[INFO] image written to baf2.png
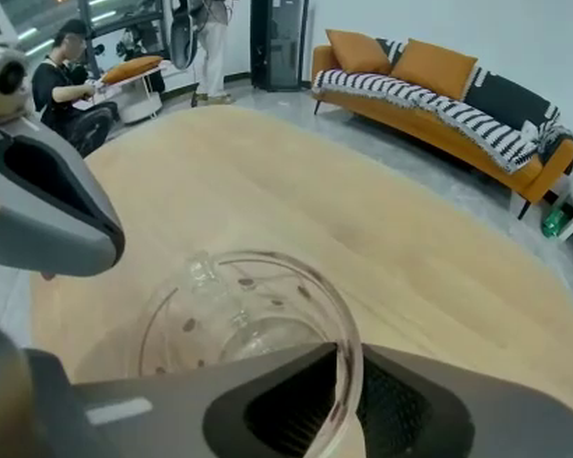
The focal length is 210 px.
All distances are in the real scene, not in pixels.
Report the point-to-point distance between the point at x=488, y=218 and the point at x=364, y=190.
Estimated: 105.6 centimeters.
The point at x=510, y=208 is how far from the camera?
Close to 79.6 centimeters.
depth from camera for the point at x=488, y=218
Maybe 76.7 centimeters.
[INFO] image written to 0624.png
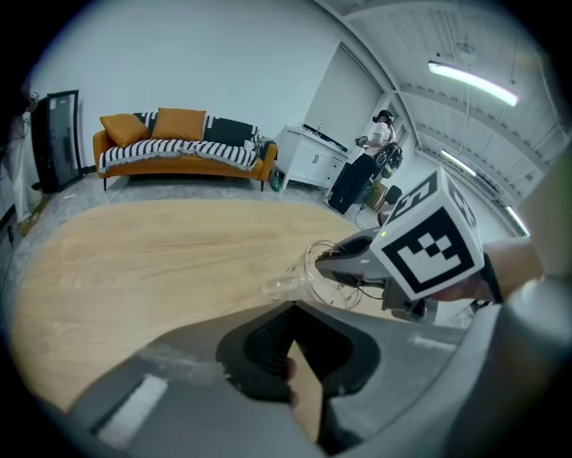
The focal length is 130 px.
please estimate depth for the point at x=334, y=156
The point at x=334, y=156 sits about 176.7 centimeters away.
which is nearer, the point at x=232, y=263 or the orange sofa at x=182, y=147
The point at x=232, y=263 sits closer.
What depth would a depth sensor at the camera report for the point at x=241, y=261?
The camera is 22.9 centimeters from the point at x=241, y=261.
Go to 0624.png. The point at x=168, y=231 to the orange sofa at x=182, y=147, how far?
~111.5 centimeters
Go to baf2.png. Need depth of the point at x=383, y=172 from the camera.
27.5 centimeters, roughly.
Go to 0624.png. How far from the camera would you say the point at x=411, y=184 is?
About 360.3 centimeters from the camera.
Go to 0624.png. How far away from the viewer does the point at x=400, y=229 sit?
7.0 centimeters.
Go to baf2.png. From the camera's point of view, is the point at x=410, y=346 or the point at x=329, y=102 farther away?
The more distant is the point at x=329, y=102.
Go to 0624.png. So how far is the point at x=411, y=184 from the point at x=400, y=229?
It comes to 567.8 centimeters.
